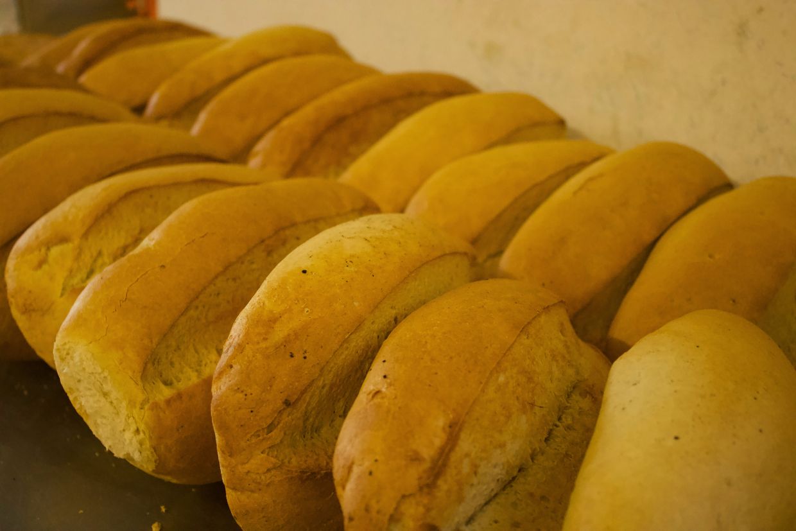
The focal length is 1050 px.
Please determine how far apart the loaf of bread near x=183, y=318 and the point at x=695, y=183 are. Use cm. 35.1 cm
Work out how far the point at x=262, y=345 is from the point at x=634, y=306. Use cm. 23.6 cm
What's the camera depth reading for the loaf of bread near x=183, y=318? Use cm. 63.4 cm
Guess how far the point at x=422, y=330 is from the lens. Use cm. 55.4 cm
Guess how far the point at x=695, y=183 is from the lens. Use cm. 71.0 cm
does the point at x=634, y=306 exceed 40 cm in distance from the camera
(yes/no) yes
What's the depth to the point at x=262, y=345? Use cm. 56.1 cm
